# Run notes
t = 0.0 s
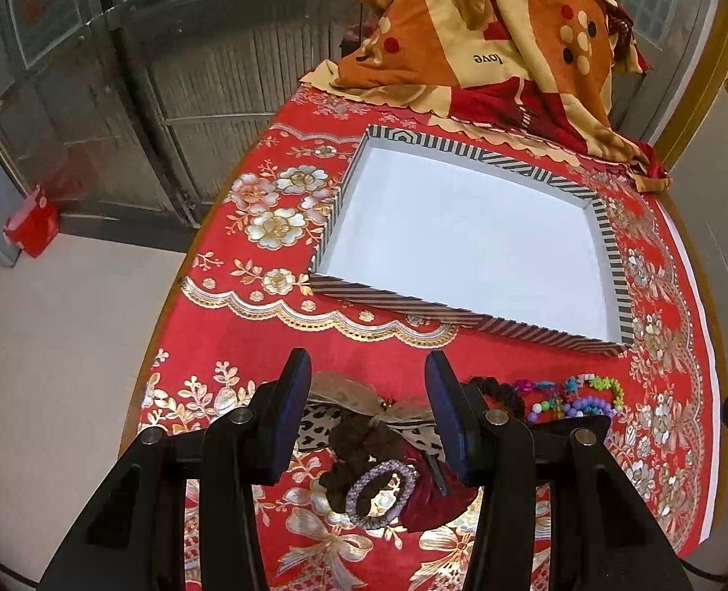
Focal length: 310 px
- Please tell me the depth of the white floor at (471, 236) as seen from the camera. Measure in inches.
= 12.5
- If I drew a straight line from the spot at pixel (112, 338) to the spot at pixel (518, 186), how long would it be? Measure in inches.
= 61.2
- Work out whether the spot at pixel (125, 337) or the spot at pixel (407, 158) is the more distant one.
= spot at pixel (125, 337)
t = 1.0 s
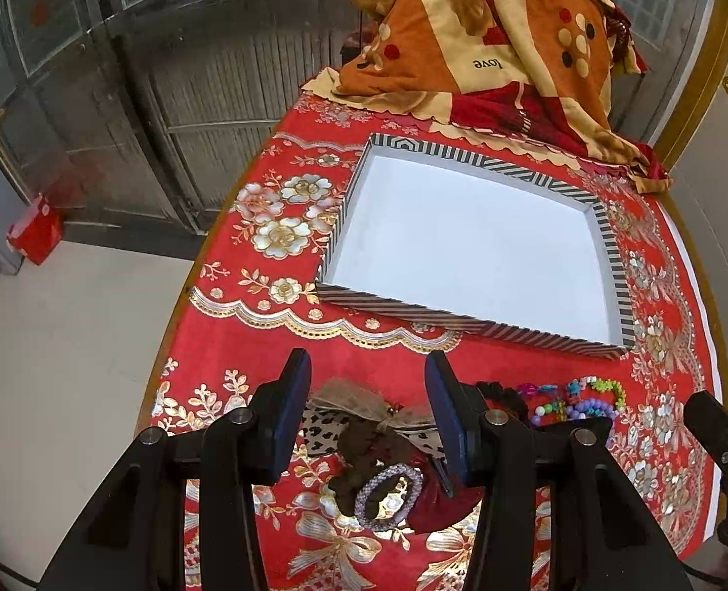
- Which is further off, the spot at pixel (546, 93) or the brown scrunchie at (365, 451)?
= spot at pixel (546, 93)
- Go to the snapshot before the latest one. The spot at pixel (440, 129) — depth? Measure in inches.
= 16.3
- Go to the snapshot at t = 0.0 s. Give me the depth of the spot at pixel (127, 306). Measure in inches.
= 44.7
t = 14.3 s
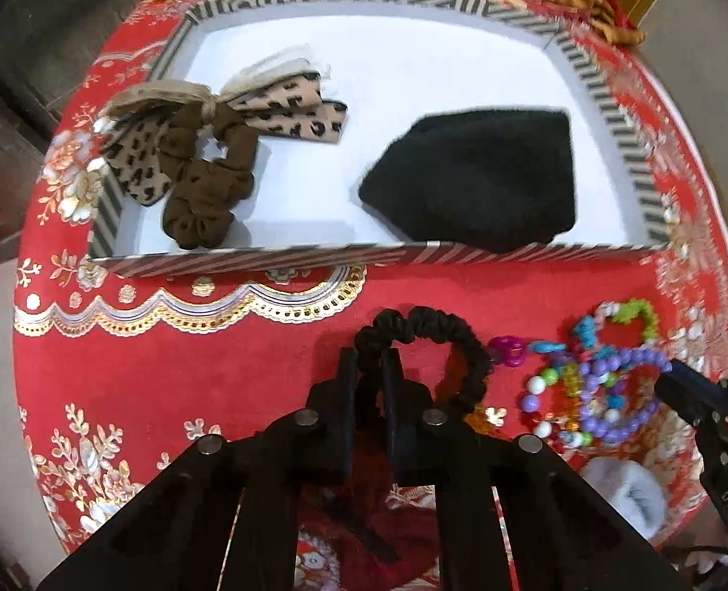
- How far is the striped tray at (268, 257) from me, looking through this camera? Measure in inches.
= 4.6
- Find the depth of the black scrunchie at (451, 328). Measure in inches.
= 5.3
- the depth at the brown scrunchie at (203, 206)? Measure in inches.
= 4.9
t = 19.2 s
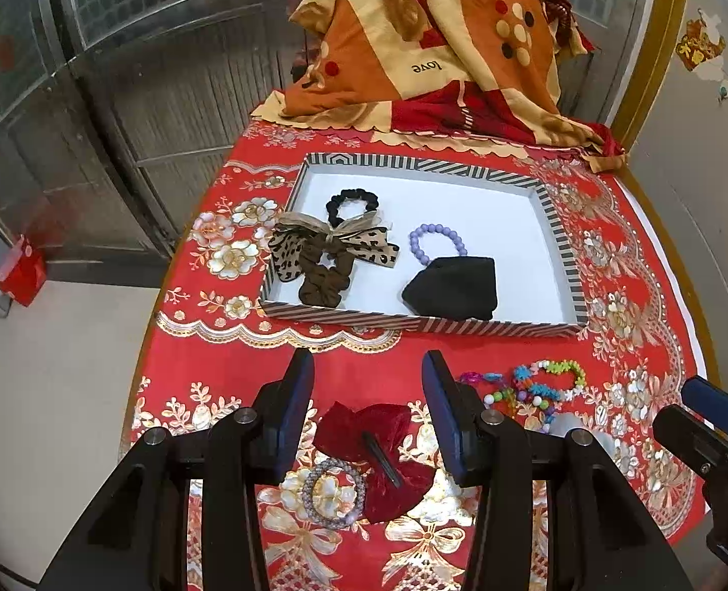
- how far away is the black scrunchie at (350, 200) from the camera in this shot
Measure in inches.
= 15.0
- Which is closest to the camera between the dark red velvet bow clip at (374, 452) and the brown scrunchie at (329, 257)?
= dark red velvet bow clip
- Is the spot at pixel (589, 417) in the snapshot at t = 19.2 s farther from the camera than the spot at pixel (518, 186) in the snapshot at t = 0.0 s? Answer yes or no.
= no
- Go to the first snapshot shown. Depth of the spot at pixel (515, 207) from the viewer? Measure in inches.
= 13.5
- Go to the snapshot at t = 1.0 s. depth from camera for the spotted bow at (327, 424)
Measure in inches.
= 9.3
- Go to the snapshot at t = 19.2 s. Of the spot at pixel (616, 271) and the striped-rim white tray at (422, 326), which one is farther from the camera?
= spot at pixel (616, 271)
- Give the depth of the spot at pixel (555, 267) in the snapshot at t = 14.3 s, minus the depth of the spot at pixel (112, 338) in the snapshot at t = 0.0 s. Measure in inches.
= -35.8
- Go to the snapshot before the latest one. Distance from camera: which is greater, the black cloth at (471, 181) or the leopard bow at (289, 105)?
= leopard bow
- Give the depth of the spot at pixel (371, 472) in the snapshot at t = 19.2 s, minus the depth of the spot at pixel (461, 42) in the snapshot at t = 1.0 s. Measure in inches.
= -7.0
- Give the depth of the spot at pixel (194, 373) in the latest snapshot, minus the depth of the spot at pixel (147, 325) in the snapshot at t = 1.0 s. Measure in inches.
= -34.0
